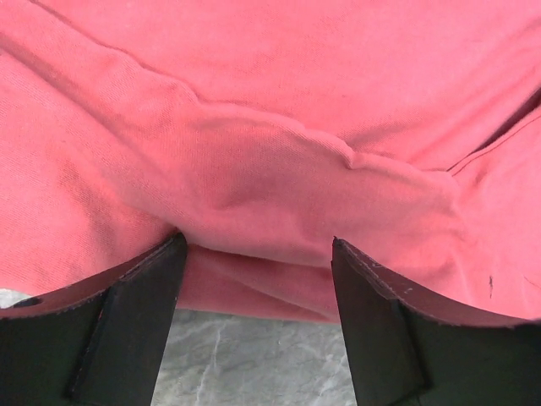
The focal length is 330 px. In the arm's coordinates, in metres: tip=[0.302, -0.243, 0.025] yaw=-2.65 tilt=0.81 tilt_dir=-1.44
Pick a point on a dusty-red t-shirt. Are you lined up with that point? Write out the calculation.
Dusty-red t-shirt: at (270, 101)
Going straight down, the gripper lands at: (251, 240)
Gap right in the image ≈ 0.011 m
Gap up in the image ≈ 0.065 m
Image right, in the arm's axes = (cos(yaw), sin(yaw)) = (cos(-2.65), sin(-2.65)) = (-0.882, -0.472)
Image up, in the arm's axes = (-sin(yaw), cos(yaw)) = (0.472, -0.882)
Move = gap right × image right + gap up × image up = 0.011 × (-0.882, -0.472) + 0.065 × (0.472, -0.882) = (0.021, -0.063) m
Goal = tip + move = (0.302, -0.243) + (0.021, -0.063) = (0.323, -0.306) m
Length of the move = √(0.021² + (-0.063)²) = 0.066 m
Lined up (within 0.02 m)? 0.066 ≥ 0.02, so no
